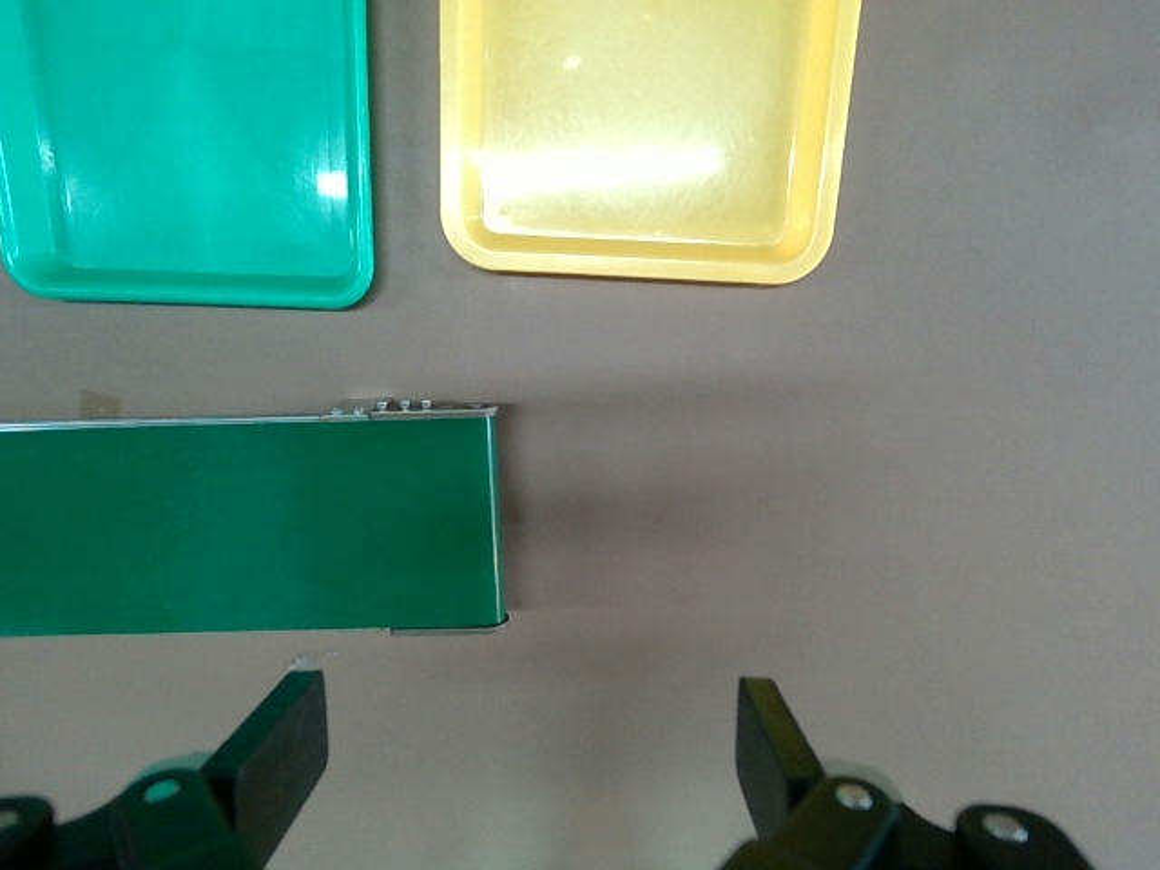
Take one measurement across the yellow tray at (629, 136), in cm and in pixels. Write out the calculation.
Real size ≈ 26.3 cm
Edges: (443, 142), (841, 142)
Apparent size = 841 - 443 = 398 px
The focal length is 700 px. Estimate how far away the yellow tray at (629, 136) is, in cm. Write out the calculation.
Depth = focal length × real size / apparent size = 700 × 26.3 / 398 = 46.3 cm
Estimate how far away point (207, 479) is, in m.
0.465
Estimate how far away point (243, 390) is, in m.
0.522
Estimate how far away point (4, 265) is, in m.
0.498
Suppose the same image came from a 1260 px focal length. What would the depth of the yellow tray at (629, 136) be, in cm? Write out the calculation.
Depth = focal length × real size / apparent size = 1260 × 26.3 / 398 = 83.3 cm
